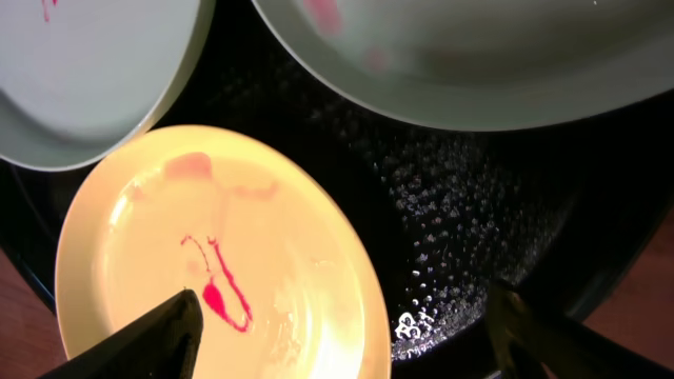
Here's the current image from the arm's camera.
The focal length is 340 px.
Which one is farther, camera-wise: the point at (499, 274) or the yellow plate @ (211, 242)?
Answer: Farther: the yellow plate @ (211, 242)
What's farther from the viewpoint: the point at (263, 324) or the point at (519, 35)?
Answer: I'd go with the point at (263, 324).
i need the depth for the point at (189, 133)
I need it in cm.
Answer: 15.2 cm from the camera.
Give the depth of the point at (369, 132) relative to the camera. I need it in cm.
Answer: That's 14.5 cm.
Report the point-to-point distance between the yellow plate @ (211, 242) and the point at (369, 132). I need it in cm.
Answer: I'd say 9.6 cm.
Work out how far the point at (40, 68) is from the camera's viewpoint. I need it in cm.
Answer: 17.1 cm or so.
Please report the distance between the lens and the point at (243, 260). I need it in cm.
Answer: 16.7 cm, roughly.
